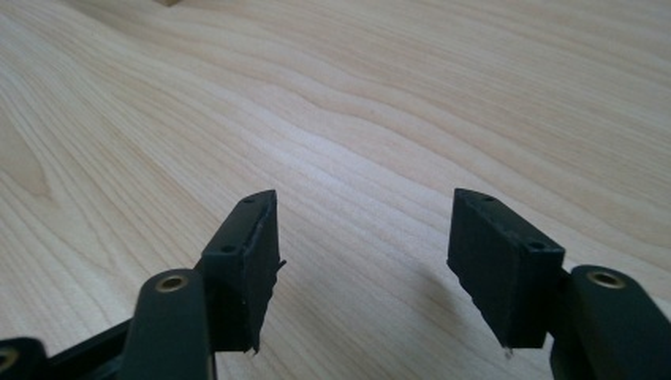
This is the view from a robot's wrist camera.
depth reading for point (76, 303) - 12 cm.
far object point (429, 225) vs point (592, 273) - Point (429, 225).
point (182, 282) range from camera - 6 cm.
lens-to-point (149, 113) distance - 17 cm.
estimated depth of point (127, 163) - 15 cm.
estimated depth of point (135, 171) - 15 cm.
